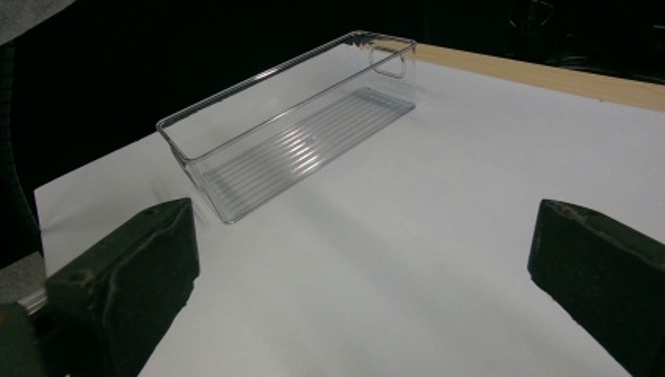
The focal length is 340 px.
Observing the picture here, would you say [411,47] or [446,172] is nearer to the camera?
[446,172]

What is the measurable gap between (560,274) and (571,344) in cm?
13.9

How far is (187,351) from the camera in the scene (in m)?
0.218

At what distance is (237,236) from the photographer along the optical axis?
288 mm

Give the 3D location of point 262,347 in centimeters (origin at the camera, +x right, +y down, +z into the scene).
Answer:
(-4.3, 9.9, 21.1)

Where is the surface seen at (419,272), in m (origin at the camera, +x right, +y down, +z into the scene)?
(0.059, 0.057, 0.230)

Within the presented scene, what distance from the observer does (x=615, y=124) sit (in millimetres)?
304

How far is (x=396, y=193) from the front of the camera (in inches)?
11.44

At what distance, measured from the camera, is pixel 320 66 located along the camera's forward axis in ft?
1.689

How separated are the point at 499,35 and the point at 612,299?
5.476 ft

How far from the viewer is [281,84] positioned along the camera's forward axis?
1.667 ft

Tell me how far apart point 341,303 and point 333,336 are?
22 millimetres

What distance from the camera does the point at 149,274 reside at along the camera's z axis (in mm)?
67

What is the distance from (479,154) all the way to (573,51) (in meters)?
1.766

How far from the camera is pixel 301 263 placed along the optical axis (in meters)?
0.255

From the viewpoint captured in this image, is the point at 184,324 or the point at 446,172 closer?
the point at 184,324

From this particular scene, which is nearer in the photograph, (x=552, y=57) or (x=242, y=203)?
(x=242, y=203)
